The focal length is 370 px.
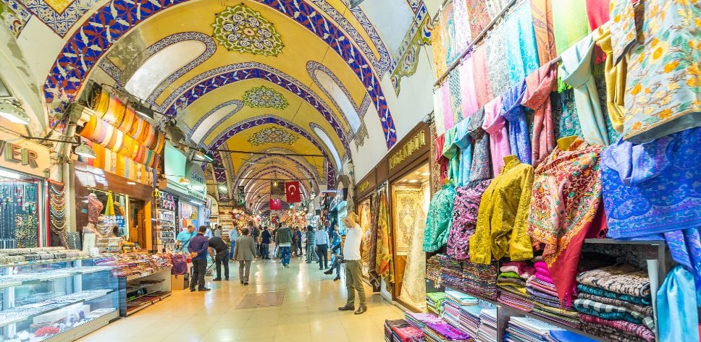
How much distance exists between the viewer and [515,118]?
6.93ft

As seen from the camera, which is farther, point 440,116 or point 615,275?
point 440,116

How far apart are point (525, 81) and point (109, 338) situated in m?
5.19

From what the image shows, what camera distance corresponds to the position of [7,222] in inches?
186

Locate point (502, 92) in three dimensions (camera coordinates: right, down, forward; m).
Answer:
(0.96, -0.50, 2.29)

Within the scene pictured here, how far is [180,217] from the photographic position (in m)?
10.5

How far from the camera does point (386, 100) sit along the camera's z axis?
577 centimetres

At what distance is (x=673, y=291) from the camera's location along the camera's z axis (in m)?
1.11

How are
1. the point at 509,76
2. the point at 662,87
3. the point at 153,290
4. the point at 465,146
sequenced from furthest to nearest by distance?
the point at 153,290
the point at 465,146
the point at 509,76
the point at 662,87

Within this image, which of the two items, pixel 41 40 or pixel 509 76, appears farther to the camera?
pixel 41 40

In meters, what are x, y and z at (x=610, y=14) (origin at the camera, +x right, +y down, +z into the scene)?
(0.97, -0.58, 1.34)

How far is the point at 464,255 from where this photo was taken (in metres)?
2.28

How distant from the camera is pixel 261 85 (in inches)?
406

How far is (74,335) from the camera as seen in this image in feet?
14.4

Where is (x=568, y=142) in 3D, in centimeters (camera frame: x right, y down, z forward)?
(101, -13, 168)

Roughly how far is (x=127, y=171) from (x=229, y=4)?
3.90 meters

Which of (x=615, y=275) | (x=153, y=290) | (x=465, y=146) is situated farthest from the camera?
(x=153, y=290)

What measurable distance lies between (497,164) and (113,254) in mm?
6298

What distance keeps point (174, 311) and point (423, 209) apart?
4.22 m

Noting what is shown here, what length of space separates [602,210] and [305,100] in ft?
30.3

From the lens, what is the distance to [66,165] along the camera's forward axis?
5.63 meters

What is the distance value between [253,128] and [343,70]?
7.69 meters
